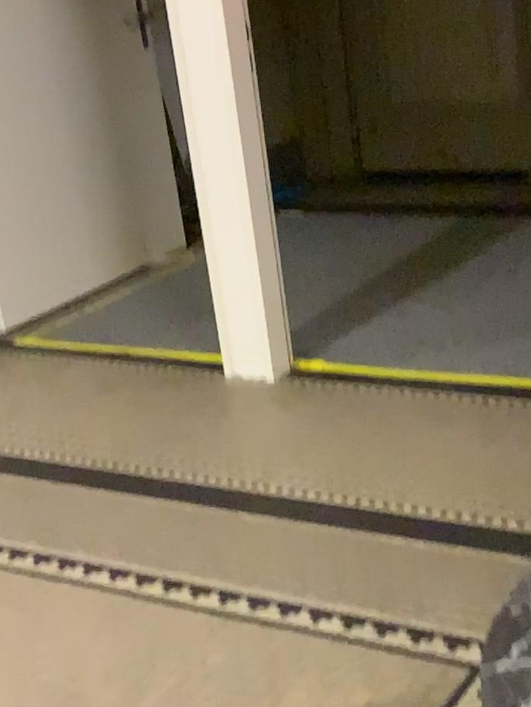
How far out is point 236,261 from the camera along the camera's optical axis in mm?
3981

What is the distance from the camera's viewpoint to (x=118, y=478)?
338 cm

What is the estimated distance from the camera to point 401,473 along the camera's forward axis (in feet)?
10.5

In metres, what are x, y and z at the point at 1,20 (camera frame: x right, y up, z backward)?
(-0.98, 1.23, -4.86)

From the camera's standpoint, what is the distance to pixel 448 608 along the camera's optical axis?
8.28ft

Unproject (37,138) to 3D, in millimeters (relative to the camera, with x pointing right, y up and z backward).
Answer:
(-889, 833, -5055)

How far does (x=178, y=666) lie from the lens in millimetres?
2465

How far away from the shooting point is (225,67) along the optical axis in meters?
3.84

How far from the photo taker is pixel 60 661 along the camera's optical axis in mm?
2549

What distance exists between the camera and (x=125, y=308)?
5.03 metres

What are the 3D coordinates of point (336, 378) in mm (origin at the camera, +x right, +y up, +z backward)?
(222, -80, -3882)

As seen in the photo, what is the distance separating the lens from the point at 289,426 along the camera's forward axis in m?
3.59
